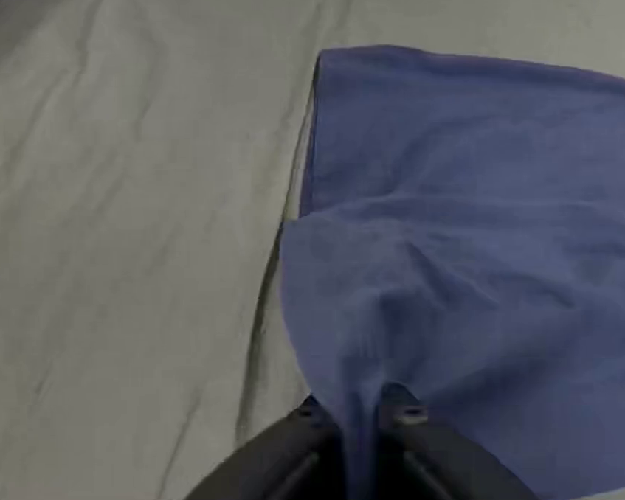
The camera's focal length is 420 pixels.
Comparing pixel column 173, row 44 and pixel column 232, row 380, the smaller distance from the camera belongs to pixel column 232, row 380.
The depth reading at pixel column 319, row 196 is 9 inches.
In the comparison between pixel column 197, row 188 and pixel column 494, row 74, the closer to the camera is pixel column 197, row 188.
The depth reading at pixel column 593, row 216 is 9 inches.
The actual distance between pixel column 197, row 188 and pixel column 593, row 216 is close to 10 inches.
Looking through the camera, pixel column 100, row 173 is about 10 inches away.
